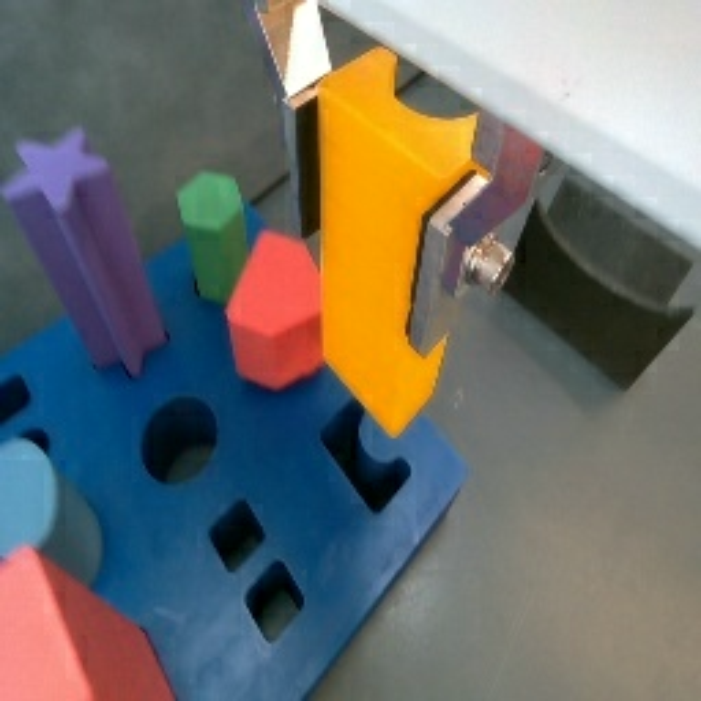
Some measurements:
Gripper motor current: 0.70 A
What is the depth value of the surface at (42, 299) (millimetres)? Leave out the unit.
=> 308
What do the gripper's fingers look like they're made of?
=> They seem to be made of shiny metal, with dark pads on the inside.
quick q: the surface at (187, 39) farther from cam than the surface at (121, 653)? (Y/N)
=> Y
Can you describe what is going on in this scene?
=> A gripper is holding an orange-yellow block with rounded notches above a blue board full of shaped holes. Several other pieces, including a purple star-shaped one, a green hexagonal one and red ones, are standing on or in the board. A dark curved piece lies on the grey surface to the right.
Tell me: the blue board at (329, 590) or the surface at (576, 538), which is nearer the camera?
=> blue board at (329, 590)
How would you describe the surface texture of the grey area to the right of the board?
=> Smooth and plain, with a slight sheen
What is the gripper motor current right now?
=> 0.70 A
